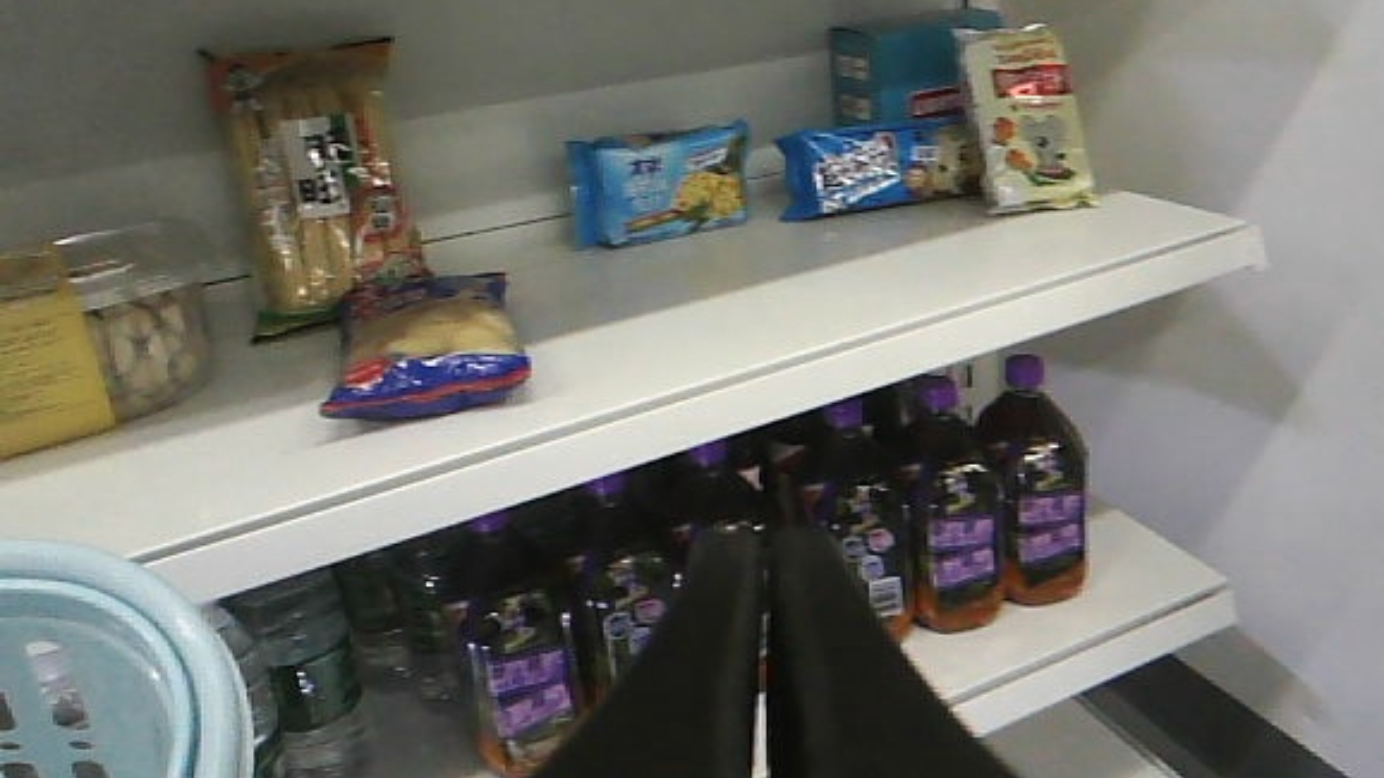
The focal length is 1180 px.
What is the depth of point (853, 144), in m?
0.99
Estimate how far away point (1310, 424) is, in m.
1.12
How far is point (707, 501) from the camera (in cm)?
87.1
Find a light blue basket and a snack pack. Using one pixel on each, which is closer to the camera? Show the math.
Light blue basket: at (125, 716), depth ≈ 27.4 cm
Snack pack: at (1018, 94), depth ≈ 96.3 cm
Compare the depths: 27.4 < 96.3
Closer to the camera: light blue basket
